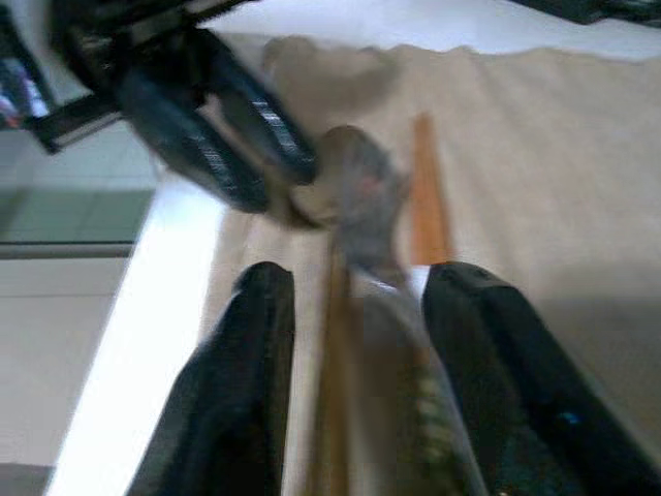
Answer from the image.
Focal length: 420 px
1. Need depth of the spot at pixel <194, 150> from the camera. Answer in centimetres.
Maybe 12.3 centimetres.
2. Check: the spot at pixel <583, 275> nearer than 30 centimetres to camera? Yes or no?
yes
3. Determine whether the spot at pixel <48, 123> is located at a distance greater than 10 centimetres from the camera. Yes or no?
yes
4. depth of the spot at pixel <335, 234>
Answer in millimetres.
Somewhere near 146 millimetres.
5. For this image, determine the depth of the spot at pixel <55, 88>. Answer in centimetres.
Depth: 13.9 centimetres.
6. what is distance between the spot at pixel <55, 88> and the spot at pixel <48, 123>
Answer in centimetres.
Roughly 1.2 centimetres.
